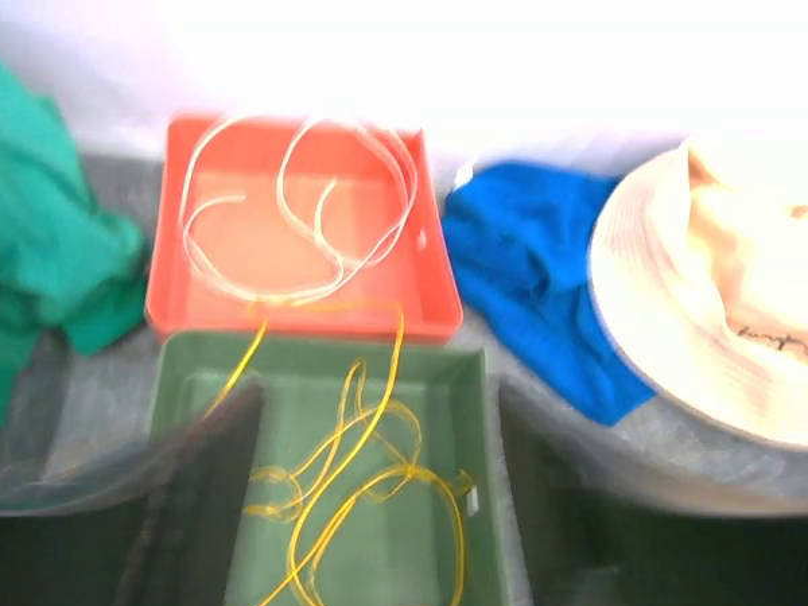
the green cloth seen at (41, 259) horizontal side vs hand:
Left.
the orange tray seen at (247, 239) along-axis distance ahead of gripper:
24 centimeters.
the orange tray seen at (247, 239) L-R distance from jaws:
Left by 11 centimeters.
finger-to-blue cloth seen at (519, 222) gap:
34 centimeters.
